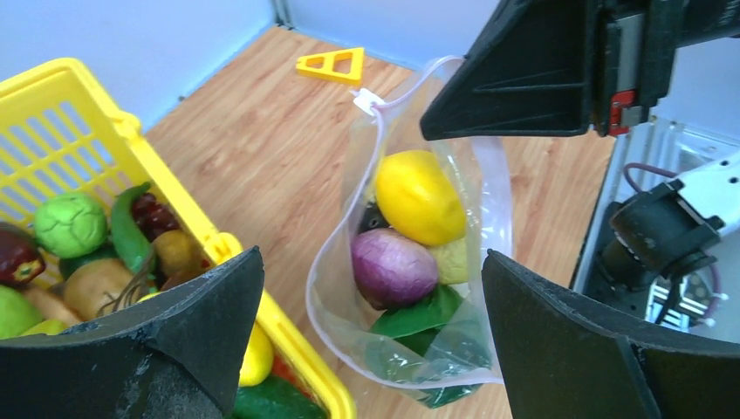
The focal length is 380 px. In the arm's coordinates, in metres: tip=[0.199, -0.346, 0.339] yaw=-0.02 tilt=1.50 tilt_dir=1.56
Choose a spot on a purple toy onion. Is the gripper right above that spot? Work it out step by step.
Purple toy onion: pixel (396, 274)
Where the gripper would land: (394, 396)
Gap right in the image ≈ 0.008 m
Gap up in the image ≈ 0.048 m
Image right, in the arm's axes = (cos(yaw), sin(yaw)) = (cos(-0.02), sin(-0.02)) = (1.000, -0.020)
Image up, in the arm's axes = (-sin(yaw), cos(yaw)) = (0.020, 1.000)
Move = gap right × image right + gap up × image up = 0.008 × (1.000, -0.020) + 0.048 × (0.020, 1.000) = (0.009, 0.048) m
Goal = tip + move = (0.199, -0.346) + (0.009, 0.048) = (0.208, -0.298) m
Length of the move = √(0.009² + 0.048²) = 0.049 m
Lined up (within 0.02 m)? 0.049 ≥ 0.02, so no
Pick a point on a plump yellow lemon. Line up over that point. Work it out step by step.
Plump yellow lemon: pixel (420, 204)
Where the gripper would land: (394, 396)
Gap right in the image ≈ 0.026 m
Gap up in the image ≈ 0.090 m
Image right, in the arm's axes = (cos(yaw), sin(yaw)) = (cos(-0.02), sin(-0.02)) = (1.000, -0.020)
Image up, in the arm's axes = (-sin(yaw), cos(yaw)) = (0.020, 1.000)
Move = gap right × image right + gap up × image up = 0.026 × (1.000, -0.020) + 0.090 × (0.020, 1.000) = (0.028, 0.089) m
Goal = tip + move = (0.199, -0.346) + (0.028, 0.089) = (0.227, -0.257) m
Length of the move = √(0.028² + 0.089²) = 0.093 m
Lined up before moving (within 0.02 m)? 0.093 ≥ 0.02, so no
